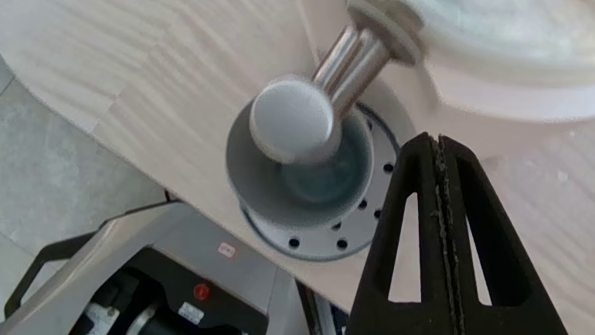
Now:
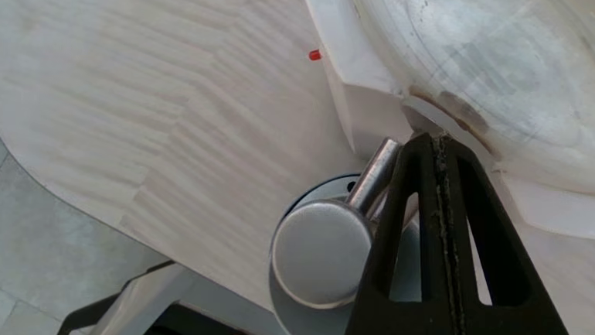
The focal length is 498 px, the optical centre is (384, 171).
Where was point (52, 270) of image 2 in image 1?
[34, 208]
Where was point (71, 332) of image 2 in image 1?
[45, 264]
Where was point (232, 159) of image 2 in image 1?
[204, 84]
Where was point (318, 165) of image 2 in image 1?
hidden
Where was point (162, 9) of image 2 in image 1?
out of view
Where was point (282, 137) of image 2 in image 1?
[252, 69]
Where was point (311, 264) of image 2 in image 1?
moved
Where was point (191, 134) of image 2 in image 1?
[168, 56]
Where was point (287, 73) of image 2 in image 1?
[264, 11]
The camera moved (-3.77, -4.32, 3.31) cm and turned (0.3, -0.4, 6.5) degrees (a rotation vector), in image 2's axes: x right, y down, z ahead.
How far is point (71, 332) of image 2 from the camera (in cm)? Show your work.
Same point in image 1: (45, 264)
Lens distortion: small
Corrected for the turn = (45, 264) rotated by (-0.3, 0.4, -6.5) degrees = (62, 304)
Disparity in y = 304 - 332 = -28 px
Pixels from centre = 304 - 171 = 133 px
Depth = (focal length * move down - pixels from centre * move ahead) / disparity = (498 * (-4.32) - 133 * 3.31) / (-28) = (-2151.36 - 440.23) / (-28) = -2591.59 / (-28) = 92.6 cm
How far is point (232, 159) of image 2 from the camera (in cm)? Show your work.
Same point in image 1: (204, 84)
Lens distortion: small
Corrected for the turn = (204, 84) rotated by (-0.3, 0.4, -6.5) degrees = (200, 108)
Disparity in y = 108 - 159 = -51 px
Pixels from centre = 108 - 171 = -63 px
Depth = (focal length * move down - pixels from centre * move ahead) / disparity = (498 * (-4.32) - (-63) * 3.31) / (-51) = (-2151.36 - (-208.53)) / (-51) = -1942.83 / (-51) = 38.1 cm
